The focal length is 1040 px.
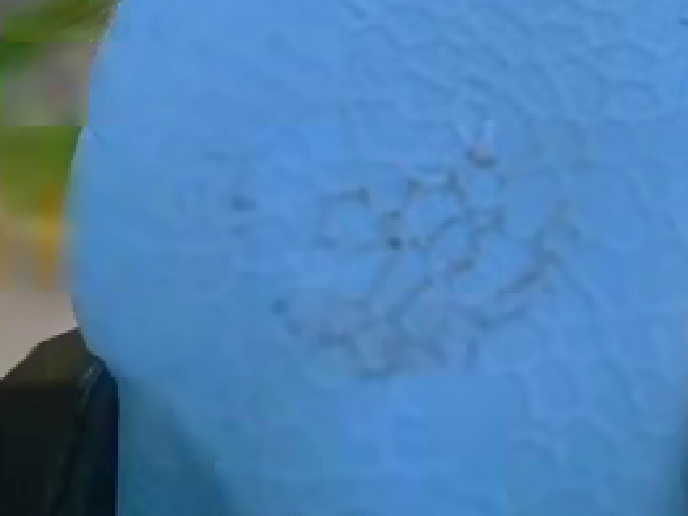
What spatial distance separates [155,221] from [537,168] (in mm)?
29

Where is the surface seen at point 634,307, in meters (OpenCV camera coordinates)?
(0.021, 0.004, 0.076)

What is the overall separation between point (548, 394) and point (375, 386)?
1.2cm

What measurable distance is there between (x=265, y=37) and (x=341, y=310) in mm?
23

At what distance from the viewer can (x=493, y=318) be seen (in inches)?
2.97

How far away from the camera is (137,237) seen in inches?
3.15

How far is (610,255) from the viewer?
7.6 cm

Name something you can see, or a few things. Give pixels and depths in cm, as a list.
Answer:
- light-blue sponge [472,202]: 7.7 cm

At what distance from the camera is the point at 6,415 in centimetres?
7.7

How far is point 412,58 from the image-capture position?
0.080 m

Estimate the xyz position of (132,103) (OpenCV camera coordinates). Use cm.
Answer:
(-1.7, -1.2, 8.3)

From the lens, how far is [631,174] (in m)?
0.078

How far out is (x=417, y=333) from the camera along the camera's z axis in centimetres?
7.5

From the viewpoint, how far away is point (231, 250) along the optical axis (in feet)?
0.254

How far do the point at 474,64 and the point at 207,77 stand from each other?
0.021 m
